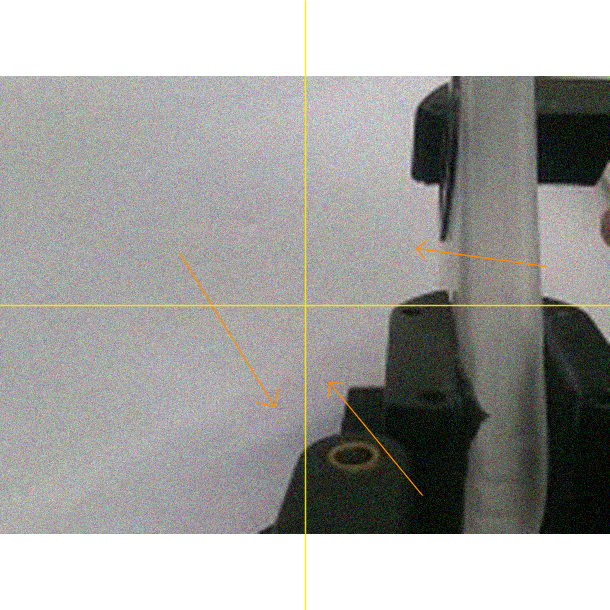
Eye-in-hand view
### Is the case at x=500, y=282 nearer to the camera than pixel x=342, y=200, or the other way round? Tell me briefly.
That would be the case at x=500, y=282.

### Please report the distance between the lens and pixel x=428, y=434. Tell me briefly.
Somewhere near 78 millimeters.

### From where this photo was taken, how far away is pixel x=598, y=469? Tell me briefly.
Looks like 73 millimeters.

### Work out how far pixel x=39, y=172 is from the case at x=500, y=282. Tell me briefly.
About 176 millimeters.

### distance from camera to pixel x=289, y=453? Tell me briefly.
It's about 232 millimeters away.

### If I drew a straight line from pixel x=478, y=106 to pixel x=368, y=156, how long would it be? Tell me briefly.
The distance is about 179 millimeters.

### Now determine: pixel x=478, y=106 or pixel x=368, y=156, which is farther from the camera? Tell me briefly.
I think pixel x=368, y=156.

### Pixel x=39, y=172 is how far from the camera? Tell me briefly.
Approximately 228 millimeters.

